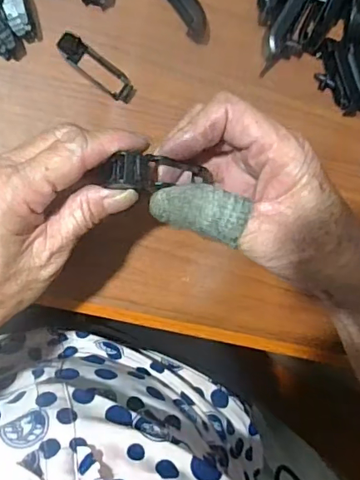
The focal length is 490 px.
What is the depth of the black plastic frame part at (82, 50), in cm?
33.6
